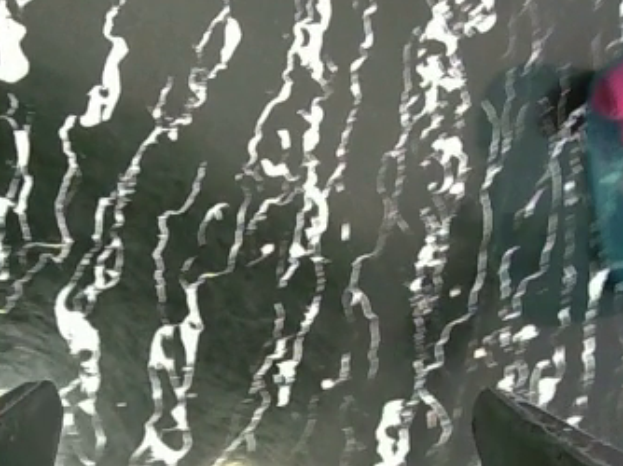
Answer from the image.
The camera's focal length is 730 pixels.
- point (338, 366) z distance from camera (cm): 44.6
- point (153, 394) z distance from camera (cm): 37.3
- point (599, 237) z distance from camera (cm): 62.1
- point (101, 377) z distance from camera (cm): 35.8
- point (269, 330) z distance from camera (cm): 42.0
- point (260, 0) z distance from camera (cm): 44.7
